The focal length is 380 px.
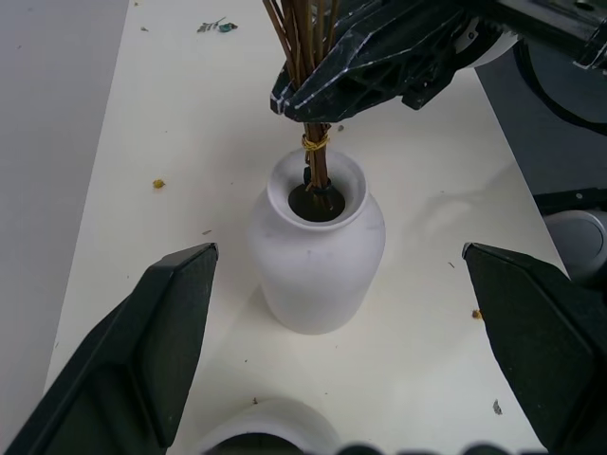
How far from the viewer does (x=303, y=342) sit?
0.265m

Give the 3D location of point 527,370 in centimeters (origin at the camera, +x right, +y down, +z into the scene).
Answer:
(4.6, 2.9, 7.6)

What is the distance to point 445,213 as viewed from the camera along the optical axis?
1.018 feet

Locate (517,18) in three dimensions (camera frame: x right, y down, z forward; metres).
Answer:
(0.060, -0.060, 0.106)

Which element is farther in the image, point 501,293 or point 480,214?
point 480,214

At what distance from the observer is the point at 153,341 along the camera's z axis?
6.4 centimetres

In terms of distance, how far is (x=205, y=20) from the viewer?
1.423 feet

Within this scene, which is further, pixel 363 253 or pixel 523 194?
pixel 523 194

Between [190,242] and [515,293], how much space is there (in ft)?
0.861

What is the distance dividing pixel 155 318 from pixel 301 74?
0.222 feet

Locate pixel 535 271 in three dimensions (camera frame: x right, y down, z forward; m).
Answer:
(0.047, 0.009, 0.076)

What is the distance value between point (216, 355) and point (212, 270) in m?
0.185

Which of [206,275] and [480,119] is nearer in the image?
[206,275]

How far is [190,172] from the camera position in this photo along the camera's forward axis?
1.098 ft

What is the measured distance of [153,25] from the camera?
17.03 inches

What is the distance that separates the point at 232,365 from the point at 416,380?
12.6 centimetres

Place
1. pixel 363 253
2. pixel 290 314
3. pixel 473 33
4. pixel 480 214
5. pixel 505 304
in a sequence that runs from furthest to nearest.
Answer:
pixel 480 214 → pixel 290 314 → pixel 363 253 → pixel 473 33 → pixel 505 304

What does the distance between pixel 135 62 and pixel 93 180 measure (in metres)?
0.154

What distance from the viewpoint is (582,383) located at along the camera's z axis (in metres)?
0.061

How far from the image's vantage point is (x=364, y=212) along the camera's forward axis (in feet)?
0.597

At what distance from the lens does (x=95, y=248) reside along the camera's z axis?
30.4cm

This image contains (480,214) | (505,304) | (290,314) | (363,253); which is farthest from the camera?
(480,214)
